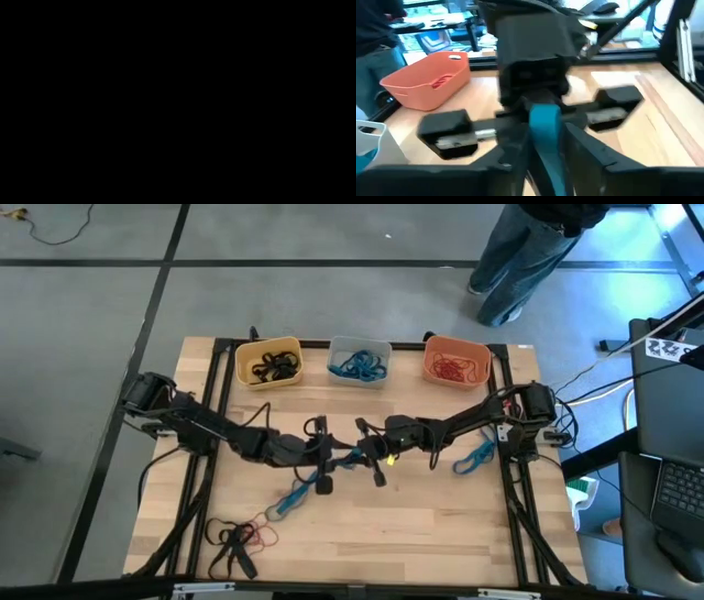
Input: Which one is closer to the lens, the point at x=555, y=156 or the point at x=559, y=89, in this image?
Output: The point at x=555, y=156
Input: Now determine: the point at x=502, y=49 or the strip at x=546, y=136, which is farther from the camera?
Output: The point at x=502, y=49
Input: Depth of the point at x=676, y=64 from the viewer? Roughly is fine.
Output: 46 cm
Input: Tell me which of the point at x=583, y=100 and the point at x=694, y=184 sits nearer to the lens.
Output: The point at x=694, y=184
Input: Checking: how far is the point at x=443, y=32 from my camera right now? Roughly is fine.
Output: 307 cm
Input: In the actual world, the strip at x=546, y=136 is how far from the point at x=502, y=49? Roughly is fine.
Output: 7 cm
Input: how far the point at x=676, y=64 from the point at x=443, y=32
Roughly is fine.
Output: 343 cm
